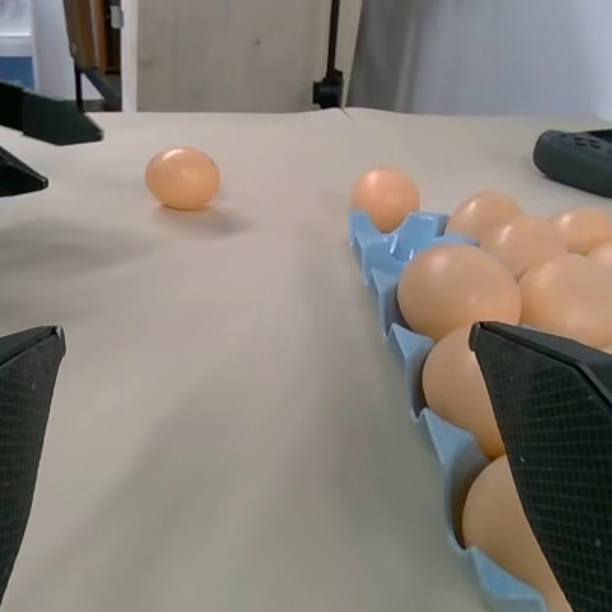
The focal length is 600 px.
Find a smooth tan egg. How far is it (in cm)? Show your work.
Pixel: (453, 285)
Endpoints: (399, 301), (511, 276)
Size in the image = √((511 − 399)² + (301 − 276)²) = 115 px
Real size ≈ 4.3 cm
Distance = focal length × real size / size in the image = 600 × 4.3 / 115 = 22.4 cm
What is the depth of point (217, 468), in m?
0.198
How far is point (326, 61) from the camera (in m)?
1.148
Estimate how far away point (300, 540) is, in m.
0.175
